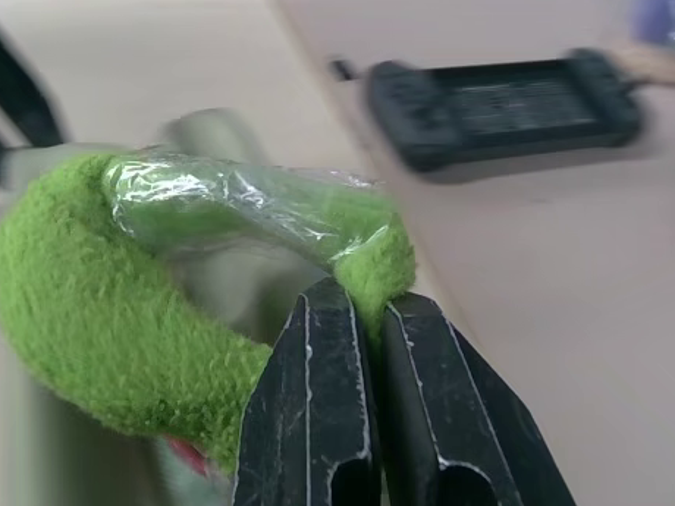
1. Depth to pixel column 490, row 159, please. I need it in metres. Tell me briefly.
0.402 meters from the camera.
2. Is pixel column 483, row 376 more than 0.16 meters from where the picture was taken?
nope
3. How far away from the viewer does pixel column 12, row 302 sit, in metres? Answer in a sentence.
The depth is 0.093 meters.
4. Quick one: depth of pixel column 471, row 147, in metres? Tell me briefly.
0.387 meters.
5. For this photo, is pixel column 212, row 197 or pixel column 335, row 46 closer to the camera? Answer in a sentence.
The nearer one is pixel column 212, row 197.
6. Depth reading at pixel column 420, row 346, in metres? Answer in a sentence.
It's 0.073 meters away.
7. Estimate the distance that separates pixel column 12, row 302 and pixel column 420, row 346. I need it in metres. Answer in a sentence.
The distance is about 0.067 meters.
